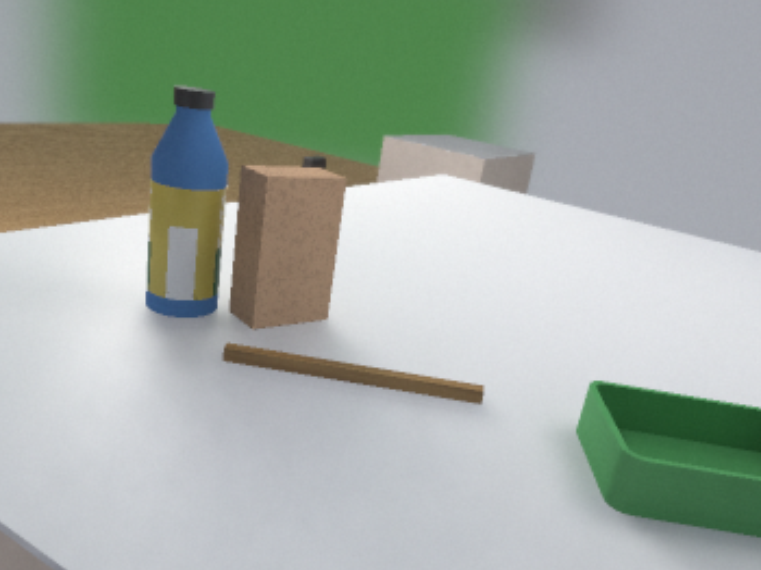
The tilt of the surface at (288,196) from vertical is 0°.
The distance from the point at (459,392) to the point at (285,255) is 177 mm.
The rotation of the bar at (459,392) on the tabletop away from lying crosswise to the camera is 3°.
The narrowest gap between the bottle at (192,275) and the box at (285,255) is 11 mm.
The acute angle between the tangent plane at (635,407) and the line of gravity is 0°.
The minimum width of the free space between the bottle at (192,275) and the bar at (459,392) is 74 mm.
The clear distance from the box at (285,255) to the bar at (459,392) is 55 mm.
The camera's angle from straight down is 72°.
